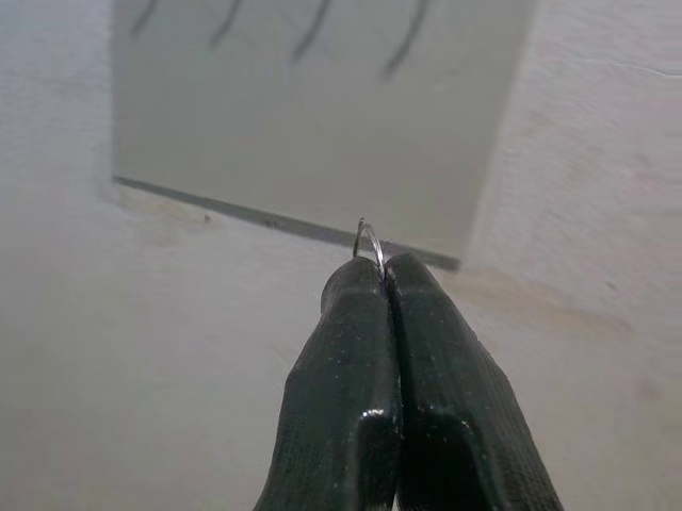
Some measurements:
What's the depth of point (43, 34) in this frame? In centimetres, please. Depth: 31 centimetres.
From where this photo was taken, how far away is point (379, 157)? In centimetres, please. Looks like 28 centimetres.
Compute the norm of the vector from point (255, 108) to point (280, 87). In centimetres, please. Just about 2 centimetres.
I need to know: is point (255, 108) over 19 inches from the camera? Nope.
